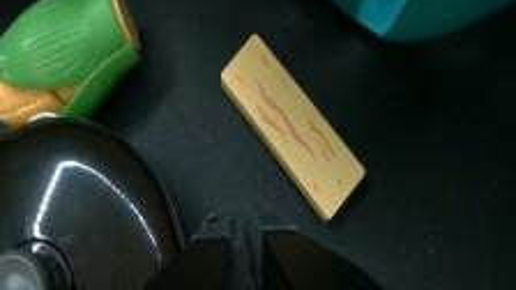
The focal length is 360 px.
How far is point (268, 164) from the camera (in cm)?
17.4
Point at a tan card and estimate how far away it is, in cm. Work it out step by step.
Location: (291, 123)
Endpoints: (268, 145), (315, 109)
Size in the image = √((315 - 268)² + (145 - 109)²) = 59 px
Physical size ≈ 2.6 cm
Depth = focal length · physical size / size in the image = 360 · 2.6 / 59 = 15.9 cm
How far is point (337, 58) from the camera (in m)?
0.178
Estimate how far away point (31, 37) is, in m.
0.156
